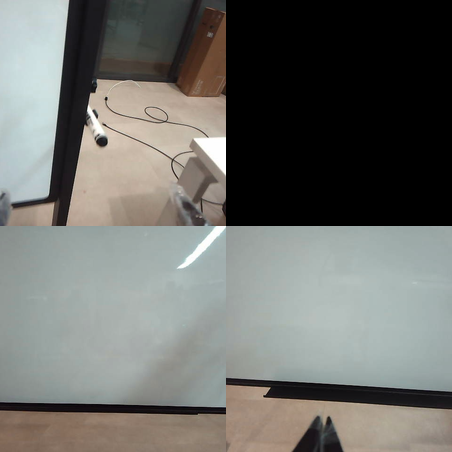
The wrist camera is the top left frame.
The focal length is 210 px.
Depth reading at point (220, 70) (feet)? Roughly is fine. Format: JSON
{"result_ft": 8}

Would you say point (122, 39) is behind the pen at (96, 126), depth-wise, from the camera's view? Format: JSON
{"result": true}

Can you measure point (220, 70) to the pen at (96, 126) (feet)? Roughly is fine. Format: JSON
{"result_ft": 9}

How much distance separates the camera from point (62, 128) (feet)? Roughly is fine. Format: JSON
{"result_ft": 1}

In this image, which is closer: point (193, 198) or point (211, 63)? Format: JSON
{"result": "point (193, 198)"}

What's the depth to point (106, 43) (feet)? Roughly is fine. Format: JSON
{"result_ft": 8}

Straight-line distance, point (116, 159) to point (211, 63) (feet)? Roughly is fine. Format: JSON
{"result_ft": 6}

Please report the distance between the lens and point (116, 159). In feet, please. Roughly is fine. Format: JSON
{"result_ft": 5}

